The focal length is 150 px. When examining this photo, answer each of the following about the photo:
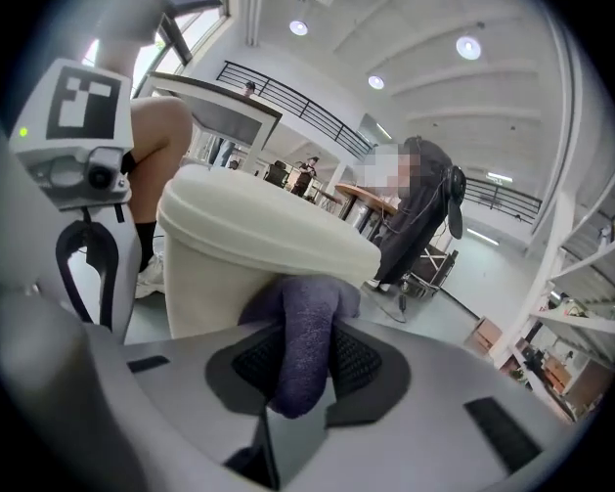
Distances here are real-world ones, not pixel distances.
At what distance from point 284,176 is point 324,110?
3.011m

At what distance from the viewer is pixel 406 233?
1.014m

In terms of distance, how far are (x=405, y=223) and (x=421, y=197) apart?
0.787ft

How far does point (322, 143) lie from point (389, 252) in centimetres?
492.6

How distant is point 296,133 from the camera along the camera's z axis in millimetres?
4133

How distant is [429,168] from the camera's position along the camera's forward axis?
0.849 metres

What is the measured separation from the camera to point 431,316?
1.258 metres

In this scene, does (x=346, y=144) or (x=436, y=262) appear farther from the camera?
(x=346, y=144)

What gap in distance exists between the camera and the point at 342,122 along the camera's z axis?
4330 mm

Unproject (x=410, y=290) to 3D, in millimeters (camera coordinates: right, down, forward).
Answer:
(1343, 594, 1657)

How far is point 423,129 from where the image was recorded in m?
4.209

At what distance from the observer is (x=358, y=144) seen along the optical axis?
4897 millimetres

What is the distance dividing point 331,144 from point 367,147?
1.695 m

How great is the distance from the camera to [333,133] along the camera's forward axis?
175.74 inches

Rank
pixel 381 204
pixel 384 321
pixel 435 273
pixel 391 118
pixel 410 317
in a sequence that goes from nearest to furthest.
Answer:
pixel 384 321 → pixel 410 317 → pixel 381 204 → pixel 435 273 → pixel 391 118

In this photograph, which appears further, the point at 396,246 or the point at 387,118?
the point at 387,118

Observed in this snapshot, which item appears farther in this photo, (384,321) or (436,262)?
(436,262)

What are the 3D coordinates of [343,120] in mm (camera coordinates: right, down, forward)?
(1342, -4614, 4338)

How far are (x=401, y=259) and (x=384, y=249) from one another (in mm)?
169

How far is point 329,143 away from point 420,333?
562.6cm

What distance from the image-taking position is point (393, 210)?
4.063 ft

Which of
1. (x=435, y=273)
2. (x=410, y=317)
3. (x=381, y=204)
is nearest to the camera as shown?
(x=410, y=317)

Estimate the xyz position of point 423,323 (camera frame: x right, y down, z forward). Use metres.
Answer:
(1.033, 0.692, 1.020)
